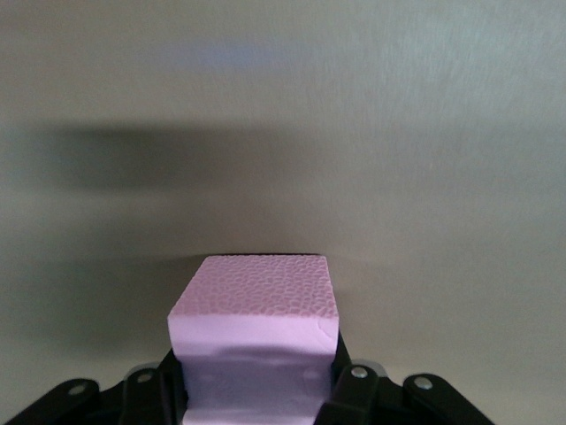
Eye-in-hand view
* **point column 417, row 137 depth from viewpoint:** 15.6cm
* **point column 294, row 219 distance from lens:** 16.9cm
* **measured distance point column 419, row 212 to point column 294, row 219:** 6.1cm
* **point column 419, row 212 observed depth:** 16.7cm
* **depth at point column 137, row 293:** 18.3cm
